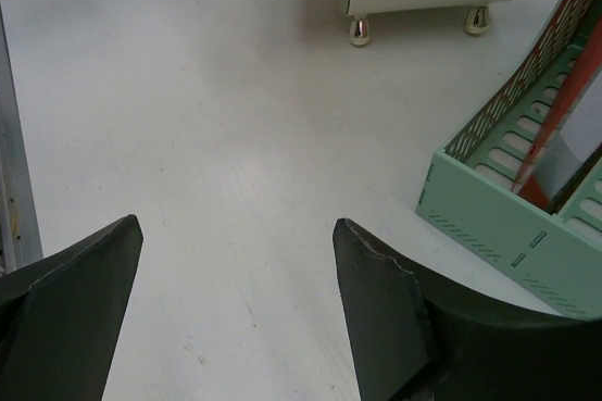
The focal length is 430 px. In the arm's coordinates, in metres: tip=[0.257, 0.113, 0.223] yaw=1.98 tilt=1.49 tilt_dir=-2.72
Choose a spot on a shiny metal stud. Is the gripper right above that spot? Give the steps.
Shiny metal stud: pixel (477, 23)
Going straight down, the gripper lands at: (282, 358)
Gap right in the image ≈ 0.219 m
Gap up in the image ≈ 0.324 m
Image right, in the arm's axes = (cos(yaw), sin(yaw)) = (cos(1.98), sin(1.98)) = (-0.398, 0.917)
Image up, in the arm's axes = (-sin(yaw), cos(yaw)) = (-0.917, -0.398)
Move = gap right × image right + gap up × image up = 0.219 × (-0.398, 0.917) + 0.324 × (-0.917, -0.398) = (-0.384, 0.072) m
New position = tip + move = (0.257, 0.113) + (-0.384, 0.072) = (-0.127, 0.185) m
Distance to move = √((-0.384)² + 0.072²) = 0.391 m
Lined up (within 0.02 m)? 0.391 ≥ 0.02, so no
